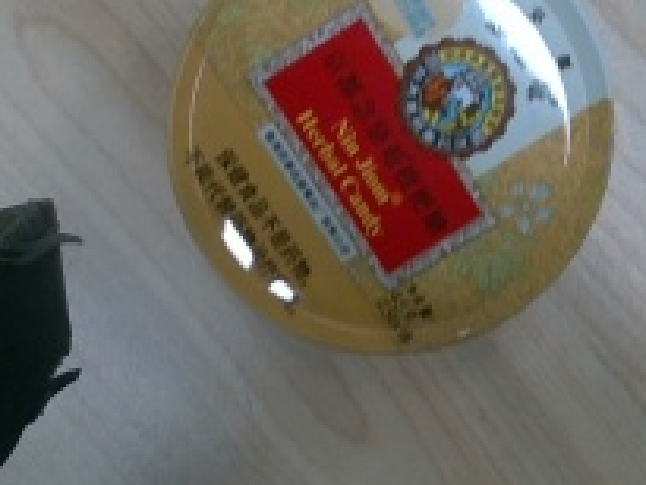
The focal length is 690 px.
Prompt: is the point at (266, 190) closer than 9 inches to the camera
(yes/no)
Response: yes

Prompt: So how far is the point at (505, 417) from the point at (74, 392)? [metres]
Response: About 0.086 metres.

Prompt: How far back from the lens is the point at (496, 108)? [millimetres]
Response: I'd estimate 104 millimetres.

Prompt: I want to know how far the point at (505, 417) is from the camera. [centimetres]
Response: Its depth is about 14.1 centimetres.

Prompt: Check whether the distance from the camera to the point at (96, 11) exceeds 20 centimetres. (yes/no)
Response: no

